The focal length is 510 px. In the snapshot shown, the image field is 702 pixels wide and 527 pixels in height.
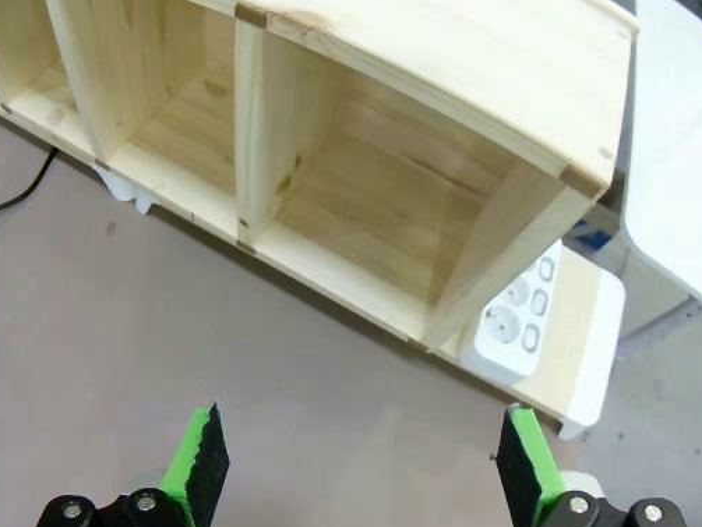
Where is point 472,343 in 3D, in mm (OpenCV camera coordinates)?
(113, 74, 457)

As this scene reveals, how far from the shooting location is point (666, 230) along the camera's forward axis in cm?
75.2

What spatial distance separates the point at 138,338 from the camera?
1.587 feet

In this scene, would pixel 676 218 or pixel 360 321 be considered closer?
pixel 360 321

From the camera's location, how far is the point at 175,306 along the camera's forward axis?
507mm

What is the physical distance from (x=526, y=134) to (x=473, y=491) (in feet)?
1.272

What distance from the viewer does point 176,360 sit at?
481 millimetres

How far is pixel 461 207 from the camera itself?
21.31 inches

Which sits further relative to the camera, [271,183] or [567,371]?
[567,371]

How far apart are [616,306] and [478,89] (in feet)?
1.432

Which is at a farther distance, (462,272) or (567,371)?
(567,371)

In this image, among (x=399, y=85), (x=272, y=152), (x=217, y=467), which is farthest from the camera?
(x=272, y=152)

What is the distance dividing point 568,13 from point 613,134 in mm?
114

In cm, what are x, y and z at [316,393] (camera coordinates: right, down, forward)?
(-3.5, 13.1, 49.4)

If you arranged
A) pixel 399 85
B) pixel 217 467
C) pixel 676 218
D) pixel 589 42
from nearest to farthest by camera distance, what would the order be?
pixel 217 467 → pixel 399 85 → pixel 589 42 → pixel 676 218

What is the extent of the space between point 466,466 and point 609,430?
1.353m

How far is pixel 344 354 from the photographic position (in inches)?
20.40

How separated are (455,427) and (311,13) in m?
0.422

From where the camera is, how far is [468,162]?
51.5 centimetres

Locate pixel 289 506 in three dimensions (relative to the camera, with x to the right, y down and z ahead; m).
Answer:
(-0.058, 0.232, 0.440)

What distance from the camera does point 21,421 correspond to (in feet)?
1.369

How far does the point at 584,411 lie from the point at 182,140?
1.727 feet

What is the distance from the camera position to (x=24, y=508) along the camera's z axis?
14.94 inches
